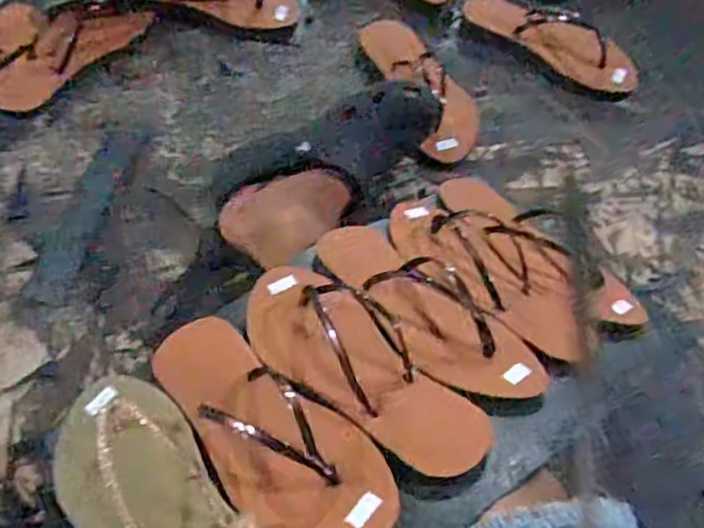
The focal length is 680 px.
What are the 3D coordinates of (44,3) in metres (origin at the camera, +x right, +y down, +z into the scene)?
(-0.386, -0.327, 0.853)

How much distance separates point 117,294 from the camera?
0.678m

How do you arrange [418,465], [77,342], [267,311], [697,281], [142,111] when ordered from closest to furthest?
[418,465], [267,311], [77,342], [697,281], [142,111]

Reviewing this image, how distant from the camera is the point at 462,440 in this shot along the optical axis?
47.4 cm

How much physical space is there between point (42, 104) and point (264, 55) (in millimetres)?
273

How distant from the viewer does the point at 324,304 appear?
1.737 ft

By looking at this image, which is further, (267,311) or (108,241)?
(108,241)

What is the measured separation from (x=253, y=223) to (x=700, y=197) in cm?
49.7

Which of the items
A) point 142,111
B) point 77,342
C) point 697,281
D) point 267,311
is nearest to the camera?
point 267,311

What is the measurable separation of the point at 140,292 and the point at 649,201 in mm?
562

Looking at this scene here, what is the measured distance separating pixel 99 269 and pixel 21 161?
0.608 ft

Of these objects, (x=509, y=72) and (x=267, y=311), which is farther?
(x=509, y=72)

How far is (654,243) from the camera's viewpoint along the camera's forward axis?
0.741 meters

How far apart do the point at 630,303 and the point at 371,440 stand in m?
0.296

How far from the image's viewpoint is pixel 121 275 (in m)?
0.687

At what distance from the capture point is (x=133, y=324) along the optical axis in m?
0.664

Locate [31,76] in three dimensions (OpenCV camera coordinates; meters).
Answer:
(-0.382, -0.223, 0.808)

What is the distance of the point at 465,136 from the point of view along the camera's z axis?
77.9cm

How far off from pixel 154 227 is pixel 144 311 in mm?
101

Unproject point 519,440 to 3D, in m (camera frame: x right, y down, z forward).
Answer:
(0.119, 0.125, 0.477)

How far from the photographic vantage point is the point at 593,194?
2.518 ft

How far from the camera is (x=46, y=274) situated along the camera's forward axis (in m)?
0.676
